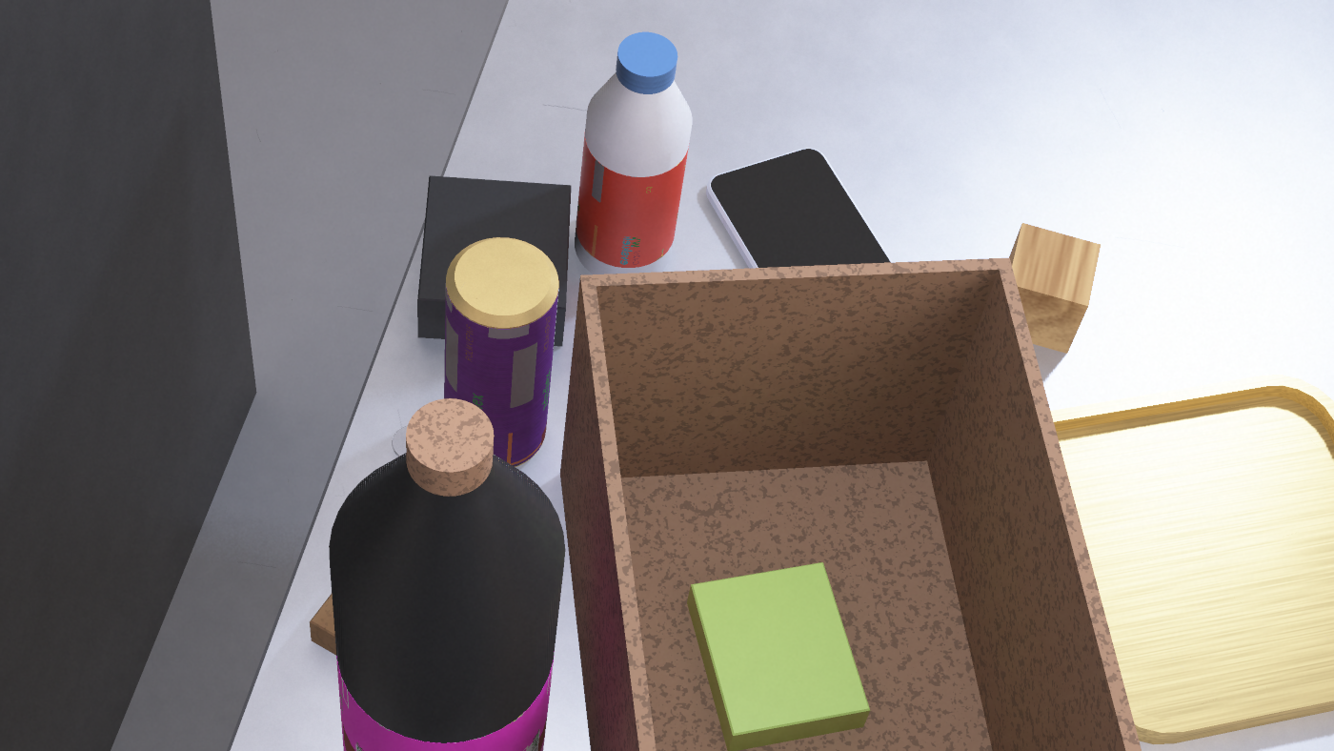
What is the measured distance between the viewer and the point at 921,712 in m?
1.014

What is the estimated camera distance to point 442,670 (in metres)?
0.765

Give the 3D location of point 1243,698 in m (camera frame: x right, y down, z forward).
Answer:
(0.287, 0.160, 1.036)

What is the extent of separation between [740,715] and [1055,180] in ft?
1.350

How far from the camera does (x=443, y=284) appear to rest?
1092 millimetres

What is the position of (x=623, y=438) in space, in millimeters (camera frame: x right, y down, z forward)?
(-22, 32, 1042)

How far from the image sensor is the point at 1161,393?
1.124 metres

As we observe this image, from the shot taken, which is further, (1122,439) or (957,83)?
(957,83)

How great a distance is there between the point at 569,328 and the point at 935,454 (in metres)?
0.208

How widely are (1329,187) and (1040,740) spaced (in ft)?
1.539

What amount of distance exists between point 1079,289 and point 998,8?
255 mm

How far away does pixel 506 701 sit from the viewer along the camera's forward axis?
80.6 centimetres

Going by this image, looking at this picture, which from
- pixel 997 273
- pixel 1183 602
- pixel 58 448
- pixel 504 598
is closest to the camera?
pixel 504 598

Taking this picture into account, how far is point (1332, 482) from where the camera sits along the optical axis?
111.4cm

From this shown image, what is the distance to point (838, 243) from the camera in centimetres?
116.8

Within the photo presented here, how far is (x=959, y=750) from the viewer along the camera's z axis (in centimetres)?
100.5
